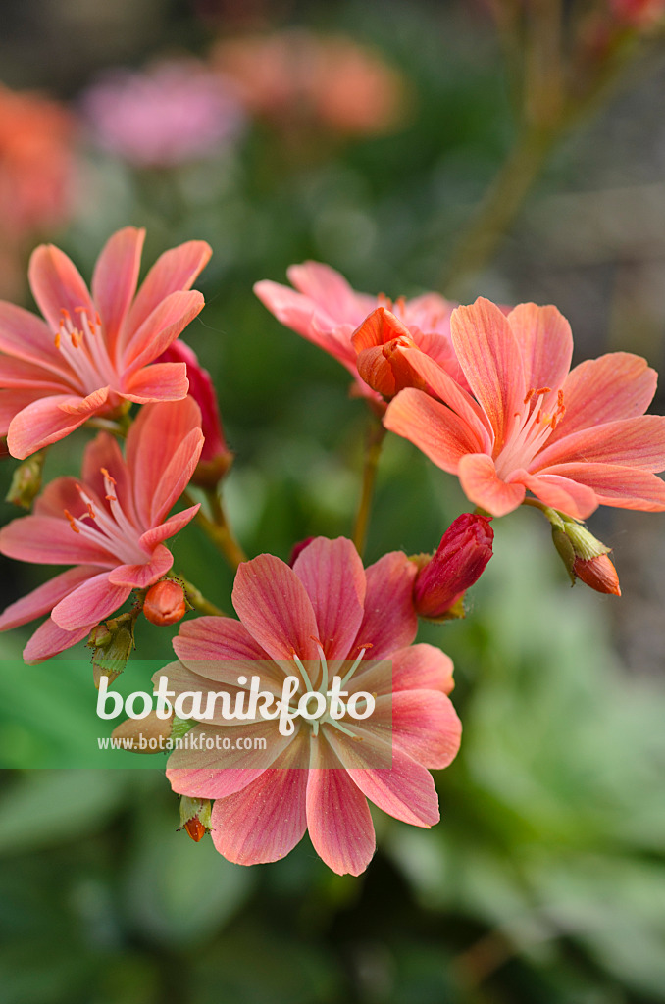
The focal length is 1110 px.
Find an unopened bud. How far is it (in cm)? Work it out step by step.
Position in the image: (453, 568)
Endpoints: (425, 617), (483, 516)
Size in the image = √((483 − 425)² + (617 − 516)²) = 116 px
Real size ≈ 1.1 cm
Distance from the camera = focal length × real size / size in the image = 1110 × 1.1 / 116 = 10.5 cm
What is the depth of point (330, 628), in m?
0.107
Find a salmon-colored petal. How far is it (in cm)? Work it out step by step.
Position in the image: (490, 363)
Endpoints: (476, 300), (504, 443)
Size in the image = √((504 − 476)² + (443 − 300)²) = 146 px
Real size ≈ 1.4 cm
Distance from the camera = focal length × real size / size in the image = 1110 × 1.4 / 146 = 10.6 cm
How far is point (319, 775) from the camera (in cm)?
10.2
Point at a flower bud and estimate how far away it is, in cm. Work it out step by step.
Position in the image: (210, 417)
Endpoints: (179, 338), (216, 485)
Size in the image = √((216 − 179)² + (485 − 338)²) = 152 px
Real size ≈ 1.7 cm
Distance from the camera = focal length × real size / size in the image = 1110 × 1.7 / 152 = 12.4 cm
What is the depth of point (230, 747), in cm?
10.3
